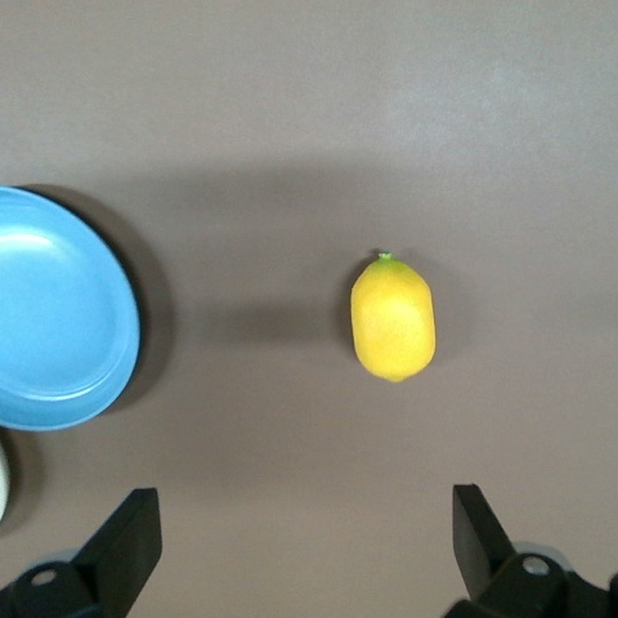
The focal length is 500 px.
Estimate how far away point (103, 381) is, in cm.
40.0
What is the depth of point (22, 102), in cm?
35.6
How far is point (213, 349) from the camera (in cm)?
40.3
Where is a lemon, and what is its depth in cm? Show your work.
Location: (393, 318)
Opposite edges: (386, 252), (399, 381)
Apparent span = √((399 - 386)² + (381 - 252)²) = 130 px
True span ≈ 9.1 cm
Depth = focal length · true span / apparent span = 500 · 9.1 / 130 = 35.0 cm
